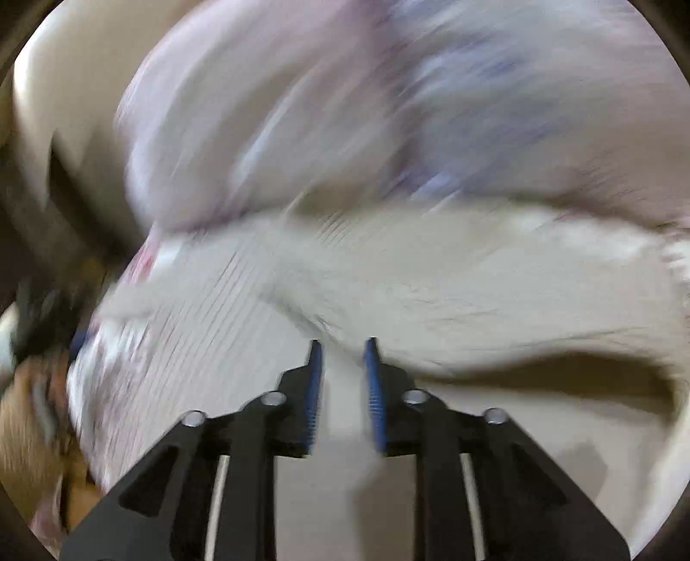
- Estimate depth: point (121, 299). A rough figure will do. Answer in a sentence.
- The range from the camera to point (121, 299) is 17 in.
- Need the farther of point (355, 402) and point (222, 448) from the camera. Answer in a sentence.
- As for point (355, 402) and point (222, 448), the farther away is point (355, 402).
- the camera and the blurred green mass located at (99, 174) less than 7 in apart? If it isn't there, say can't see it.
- can't see it
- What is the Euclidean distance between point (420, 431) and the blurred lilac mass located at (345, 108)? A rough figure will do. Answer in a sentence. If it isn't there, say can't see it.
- The blurred lilac mass located at (345, 108) lies at a distance from point (420, 431) of about 10 in.
